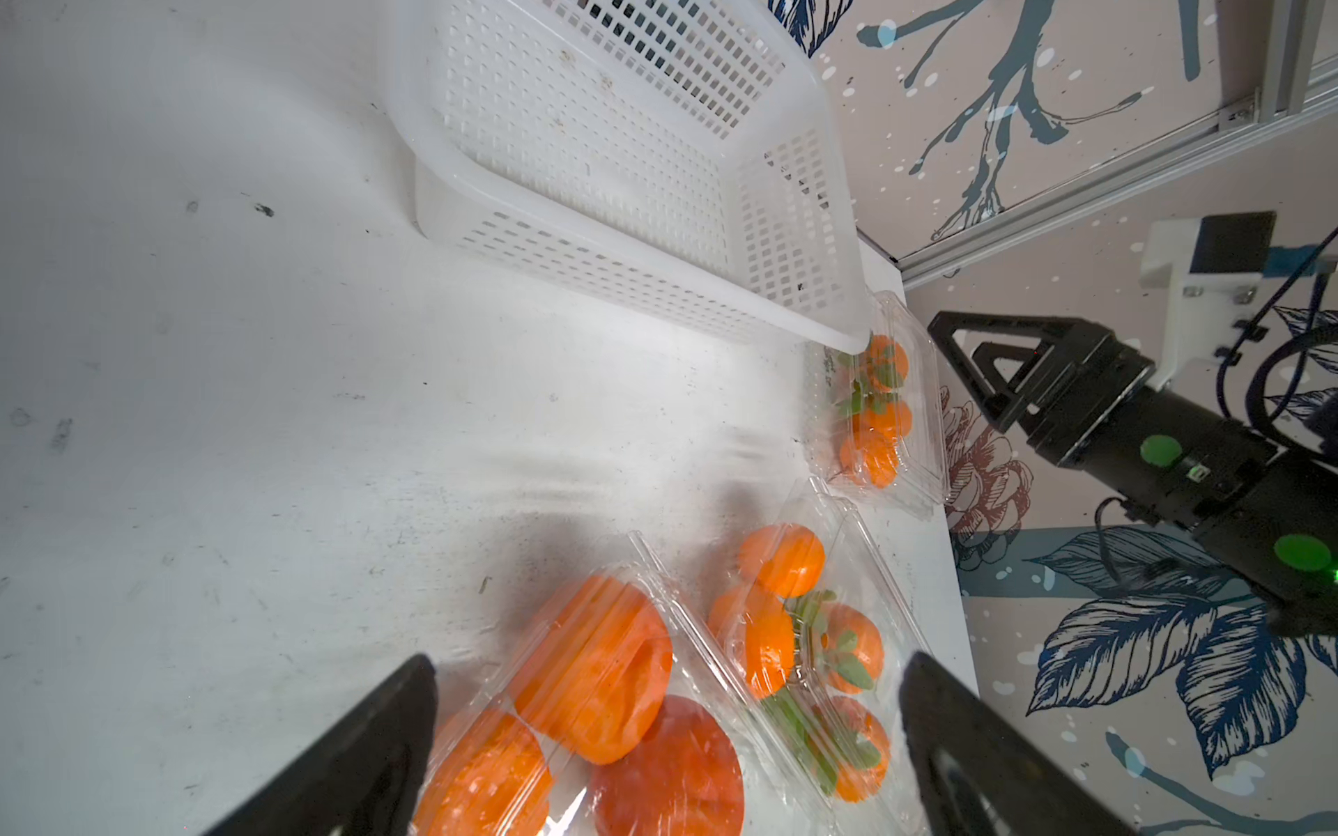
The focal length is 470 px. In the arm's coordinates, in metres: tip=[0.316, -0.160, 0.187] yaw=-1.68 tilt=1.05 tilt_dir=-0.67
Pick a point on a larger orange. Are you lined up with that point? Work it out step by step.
Larger orange: pixel (587, 689)
Spot straight below the gripper: (407, 631)
Offset right in the image ≈ 0.057 m
Offset up in the image ≈ -0.021 m
Image right, in the arm's axes = (cos(yaw), sin(yaw)) = (cos(-1.68), sin(-1.68)) = (-0.109, -0.994)
Image up, in the arm's axes = (-sin(yaw), cos(yaw)) = (0.994, -0.109)
Move = offset right × image right + offset up × image up = 0.057 × (-0.109, -0.994) + (-0.021) × (0.994, -0.109) = (-0.027, -0.054) m
New position = tip + move = (0.316, -0.160) + (-0.027, -0.054) = (0.289, -0.214) m
Length of the move = √((-0.027)² + (-0.054)²) = 0.060 m
Lined up (within 0.02 m)? 0.060 ≥ 0.02, so no
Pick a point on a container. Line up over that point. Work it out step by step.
Container: pixel (620, 134)
Spot straight below the gripper: (407, 631)
Offset right in the image ≈ 0.095 m
Offset up in the image ≈ 0.341 m
Image right, in the arm's axes = (cos(yaw), sin(yaw)) = (cos(-1.68), sin(-1.68)) = (-0.109, -0.994)
Image up, in the arm's axes = (-sin(yaw), cos(yaw)) = (0.994, -0.109)
Move = offset right × image right + offset up × image up = 0.095 × (-0.109, -0.994) + 0.341 × (0.994, -0.109) = (0.329, -0.132) m
New position = tip + move = (0.316, -0.160) + (0.329, -0.132) = (0.645, -0.292) m
Length of the move = √(0.329² + (-0.132)²) = 0.354 m
Already lined up (within 0.02 m)? 0.354 ≥ 0.02, so no
